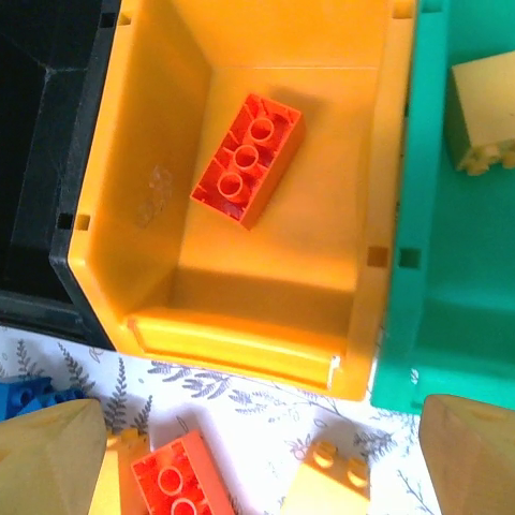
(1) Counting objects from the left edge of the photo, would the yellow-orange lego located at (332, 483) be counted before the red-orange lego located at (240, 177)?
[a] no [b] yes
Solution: [a] no
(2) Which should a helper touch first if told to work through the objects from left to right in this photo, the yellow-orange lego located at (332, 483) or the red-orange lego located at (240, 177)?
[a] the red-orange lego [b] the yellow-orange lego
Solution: [a] the red-orange lego
